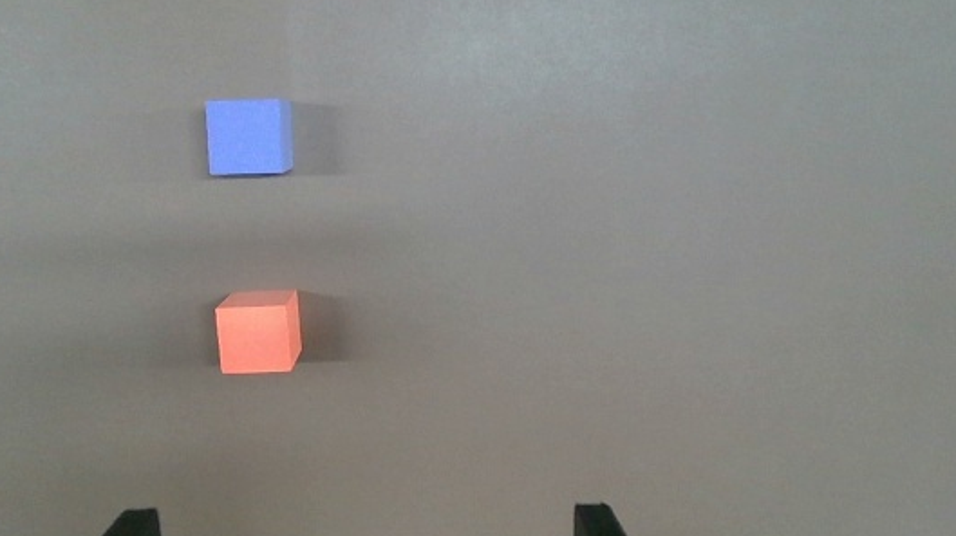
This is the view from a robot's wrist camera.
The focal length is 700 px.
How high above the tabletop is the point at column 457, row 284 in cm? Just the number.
0.0

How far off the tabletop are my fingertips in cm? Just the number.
48.8

